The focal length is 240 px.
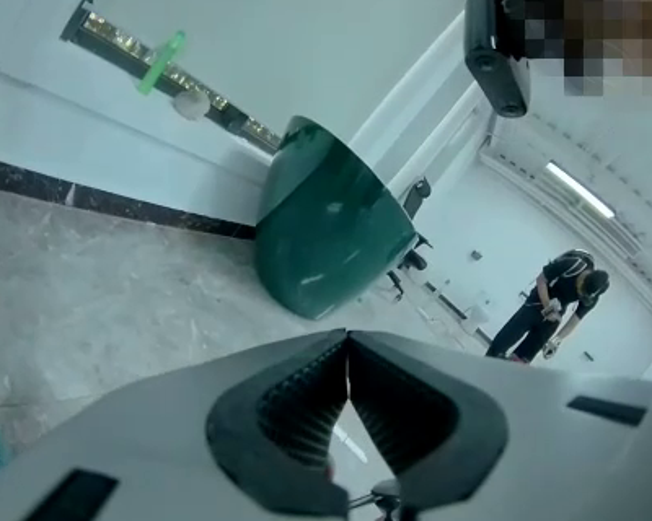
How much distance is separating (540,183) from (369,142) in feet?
12.590

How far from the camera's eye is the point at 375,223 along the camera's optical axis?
739mm

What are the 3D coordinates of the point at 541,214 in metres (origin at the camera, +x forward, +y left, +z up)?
(3.353, -3.752, 0.648)

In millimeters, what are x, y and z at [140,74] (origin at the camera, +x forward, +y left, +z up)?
(634, 715, 652)

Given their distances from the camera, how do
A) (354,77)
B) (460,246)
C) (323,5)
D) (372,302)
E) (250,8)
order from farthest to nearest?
(460,246) > (372,302) > (354,77) > (323,5) > (250,8)

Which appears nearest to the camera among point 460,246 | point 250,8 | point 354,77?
point 250,8

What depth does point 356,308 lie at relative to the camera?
1660 mm

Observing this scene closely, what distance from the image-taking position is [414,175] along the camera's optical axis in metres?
2.454

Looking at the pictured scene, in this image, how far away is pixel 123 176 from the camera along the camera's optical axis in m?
0.685

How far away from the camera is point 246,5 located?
59.1 cm

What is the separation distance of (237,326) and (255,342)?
0.275 ft

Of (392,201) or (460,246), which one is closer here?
(392,201)

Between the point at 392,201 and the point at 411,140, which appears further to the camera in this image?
the point at 411,140

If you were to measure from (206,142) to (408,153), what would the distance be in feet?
6.718

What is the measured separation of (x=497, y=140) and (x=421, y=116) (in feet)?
8.591

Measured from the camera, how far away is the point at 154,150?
69.4 cm

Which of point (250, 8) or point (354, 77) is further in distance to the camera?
point (354, 77)

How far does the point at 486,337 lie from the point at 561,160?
309.3 centimetres

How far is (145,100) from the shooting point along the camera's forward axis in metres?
0.578

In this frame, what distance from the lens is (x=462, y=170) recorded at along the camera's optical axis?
3641 mm

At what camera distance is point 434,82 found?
55.24 inches

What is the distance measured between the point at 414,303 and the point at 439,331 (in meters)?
0.450

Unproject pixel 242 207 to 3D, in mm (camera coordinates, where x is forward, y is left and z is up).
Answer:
(1173, 419, 253)
